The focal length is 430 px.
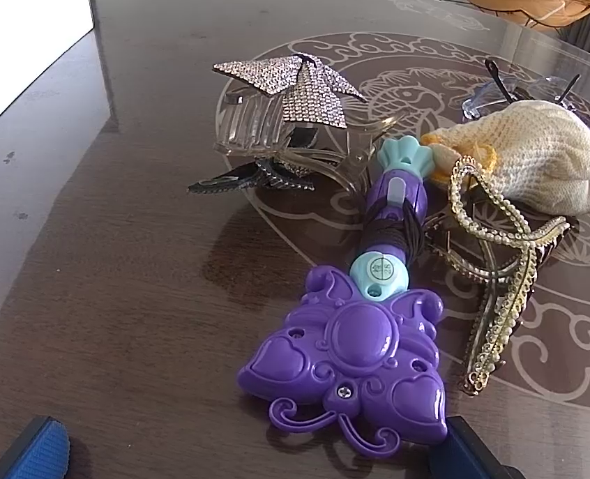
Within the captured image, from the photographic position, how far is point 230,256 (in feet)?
0.490

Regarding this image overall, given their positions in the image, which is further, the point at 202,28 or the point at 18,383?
the point at 202,28

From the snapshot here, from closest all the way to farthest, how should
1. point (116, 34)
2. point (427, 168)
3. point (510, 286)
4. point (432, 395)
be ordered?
point (432, 395) → point (510, 286) → point (427, 168) → point (116, 34)

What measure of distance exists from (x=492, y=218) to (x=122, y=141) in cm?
17.1

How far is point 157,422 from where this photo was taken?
106 mm

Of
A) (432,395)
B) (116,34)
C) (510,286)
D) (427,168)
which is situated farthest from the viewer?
(116,34)

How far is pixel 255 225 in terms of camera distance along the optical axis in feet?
0.527

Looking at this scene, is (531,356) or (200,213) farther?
(200,213)

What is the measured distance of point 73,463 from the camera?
94 mm

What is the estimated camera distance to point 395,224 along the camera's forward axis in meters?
0.139

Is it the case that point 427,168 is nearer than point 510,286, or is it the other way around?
point 510,286

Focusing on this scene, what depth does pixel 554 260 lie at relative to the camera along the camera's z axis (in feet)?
0.546

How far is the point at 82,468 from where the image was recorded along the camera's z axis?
0.093 m

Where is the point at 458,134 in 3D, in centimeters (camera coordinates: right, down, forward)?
(7.2, -4.7, 17.6)

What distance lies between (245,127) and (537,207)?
13.7 cm

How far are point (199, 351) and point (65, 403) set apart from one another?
0.144ft

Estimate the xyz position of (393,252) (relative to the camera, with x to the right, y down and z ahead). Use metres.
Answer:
(0.030, 0.004, 0.130)

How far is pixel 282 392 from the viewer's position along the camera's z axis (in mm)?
103

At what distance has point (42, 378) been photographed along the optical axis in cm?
11.0

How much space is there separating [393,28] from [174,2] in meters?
0.213

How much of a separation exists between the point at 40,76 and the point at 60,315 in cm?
22.1

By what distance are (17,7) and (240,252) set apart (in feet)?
0.760

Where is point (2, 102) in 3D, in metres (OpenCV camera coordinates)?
(-0.180, -0.095, 0.217)
